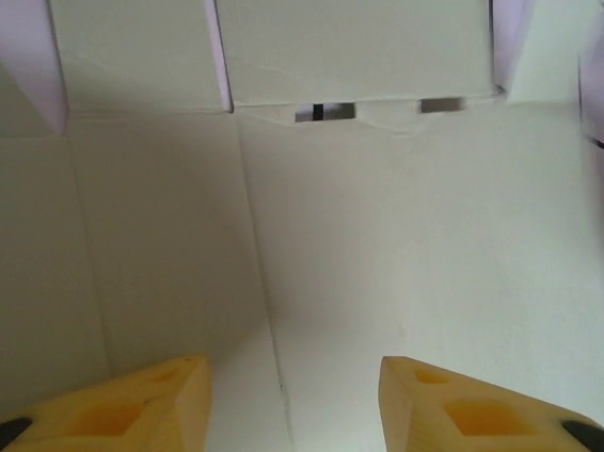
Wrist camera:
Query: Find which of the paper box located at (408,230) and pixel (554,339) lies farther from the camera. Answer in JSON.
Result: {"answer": "pixel (554,339)"}
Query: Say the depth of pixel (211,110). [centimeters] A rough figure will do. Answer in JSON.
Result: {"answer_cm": 10}
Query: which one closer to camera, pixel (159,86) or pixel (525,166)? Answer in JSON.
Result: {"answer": "pixel (159,86)"}
